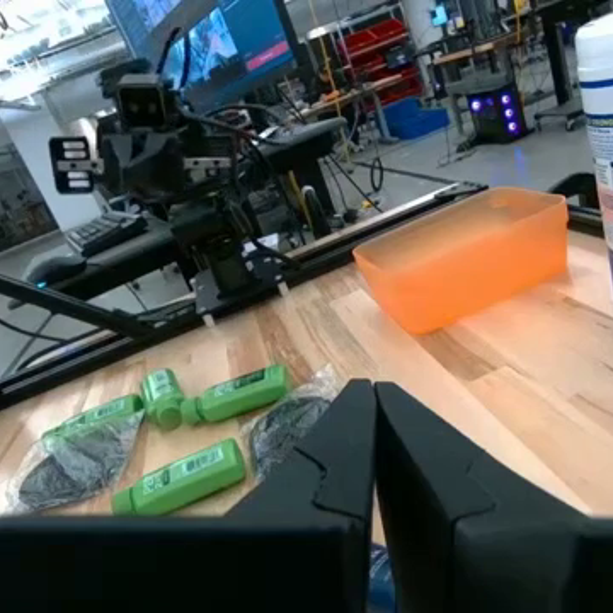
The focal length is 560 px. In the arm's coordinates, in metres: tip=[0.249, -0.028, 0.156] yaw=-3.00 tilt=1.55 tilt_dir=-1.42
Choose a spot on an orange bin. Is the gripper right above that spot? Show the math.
Orange bin: pixel (481, 249)
Going straight down, the gripper lands: below the image
Offset right in the image ≈ 0.096 m
Offset up in the image ≈ 0.362 m
Image right, in the arm's axes = (cos(yaw), sin(yaw)) = (cos(-3.00), sin(-3.00)) = (-0.990, -0.141)
Image up, in the arm's axes = (-sin(yaw), cos(yaw)) = (0.141, -0.990)
Move = offset right * image right + offset up * image up = 0.096 * (-0.990, -0.141) + 0.362 * (0.141, -0.990) = (-0.044, -0.372) m
Goal = tip + move = (0.249, -0.028) + (-0.044, -0.372) = (0.205, -0.400) m
Distance to move = sqrt((-0.044)^2 + (-0.372)^2) = 0.375 m
Lined up (within 0.02 m)? 0.375 >= 0.02, so no
